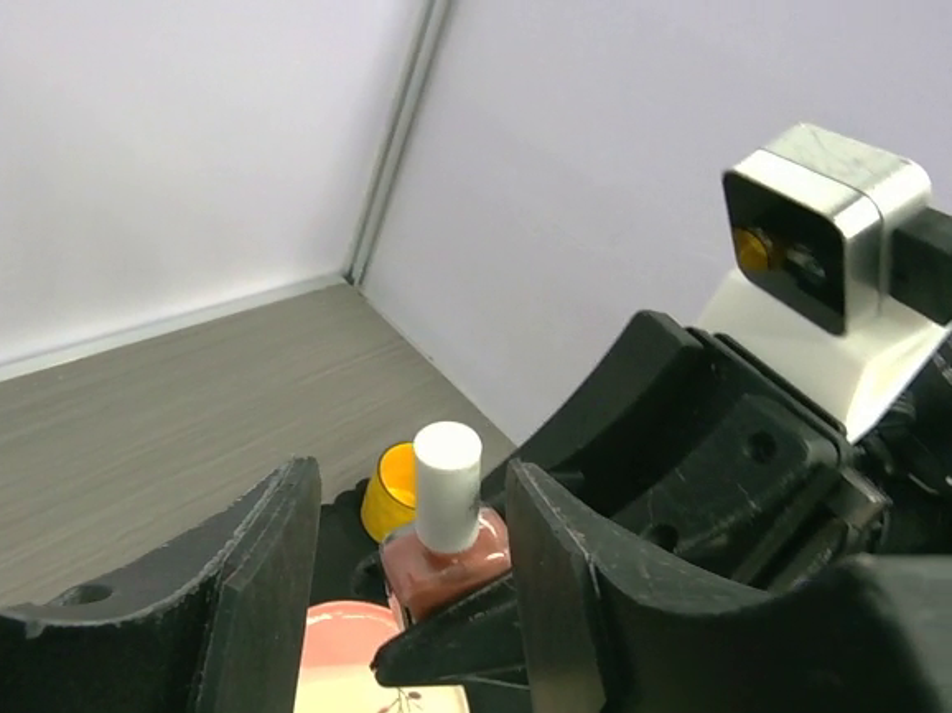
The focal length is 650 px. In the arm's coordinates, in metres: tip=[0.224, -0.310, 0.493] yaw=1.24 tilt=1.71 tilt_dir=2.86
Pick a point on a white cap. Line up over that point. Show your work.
White cap: pixel (448, 448)
Spot straight below the gripper: (412, 477)
Error right in the picture ≈ 0.006 m
Error up in the picture ≈ 0.003 m
Picture right, in the arm's axes = (cos(yaw), sin(yaw)) = (cos(1.24), sin(1.24)) = (0.325, 0.946)
Picture up, in the arm's axes = (-sin(yaw), cos(yaw)) = (-0.946, 0.325)
Move = error right × picture right + error up × picture up = 0.006 × (0.325, 0.946) + 0.003 × (-0.946, 0.325) = (-0.001, 0.007) m
Target = tip + move = (0.224, -0.310) + (-0.001, 0.007) = (0.223, -0.303) m
Distance to move = √((-0.001)² + 0.007²) = 0.007 m
Lined up already (within 0.02 m)? 0.007 < 0.02, so yes
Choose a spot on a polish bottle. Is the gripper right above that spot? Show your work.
Polish bottle: pixel (452, 550)
Spot straight below the gripper: (412, 477)
Error right in the picture ≈ 0.017 m
Error up in the picture ≈ -0.003 m
Picture right, in the arm's axes = (cos(yaw), sin(yaw)) = (cos(1.24), sin(1.24)) = (0.325, 0.946)
Picture up, in the arm's axes = (-sin(yaw), cos(yaw)) = (-0.946, 0.325)
Move = error right × picture right + error up × picture up = 0.017 × (0.325, 0.946) + (-0.003) × (-0.946, 0.325) = (0.008, 0.015) m
Target = tip + move = (0.224, -0.310) + (0.008, 0.015) = (0.232, -0.295) m
Distance to move = √(0.008² + 0.015²) = 0.017 m
Lined up (within 0.02 m)? 0.017 < 0.02, so yes
